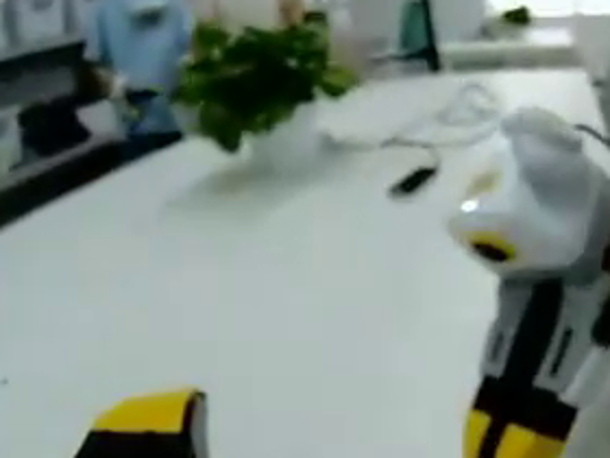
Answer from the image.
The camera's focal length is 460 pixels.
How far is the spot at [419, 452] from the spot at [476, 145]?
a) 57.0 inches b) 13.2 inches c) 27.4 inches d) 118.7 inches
c
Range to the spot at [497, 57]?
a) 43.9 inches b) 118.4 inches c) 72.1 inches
b
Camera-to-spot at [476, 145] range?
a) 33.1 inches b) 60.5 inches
a
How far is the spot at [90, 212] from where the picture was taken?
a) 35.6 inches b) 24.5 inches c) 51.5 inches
a
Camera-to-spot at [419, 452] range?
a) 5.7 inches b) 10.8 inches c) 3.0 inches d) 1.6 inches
b
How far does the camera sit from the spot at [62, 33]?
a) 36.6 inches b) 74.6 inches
b
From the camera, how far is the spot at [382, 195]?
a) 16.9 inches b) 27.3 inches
b
